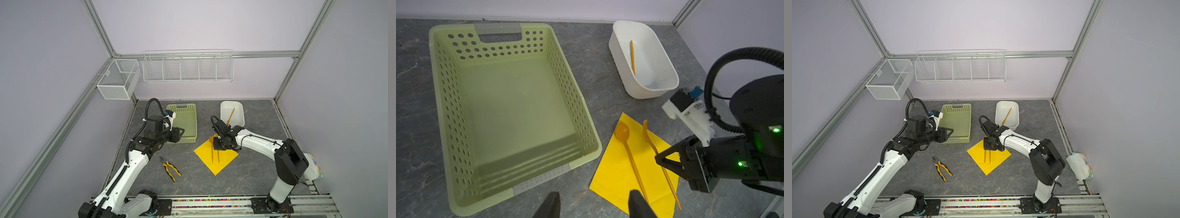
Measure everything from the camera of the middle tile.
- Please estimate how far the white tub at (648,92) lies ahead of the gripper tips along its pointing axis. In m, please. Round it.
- about 0.32m
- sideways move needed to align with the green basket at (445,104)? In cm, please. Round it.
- 21cm left
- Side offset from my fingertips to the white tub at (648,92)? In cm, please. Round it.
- 15cm right
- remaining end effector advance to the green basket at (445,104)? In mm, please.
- about 146mm
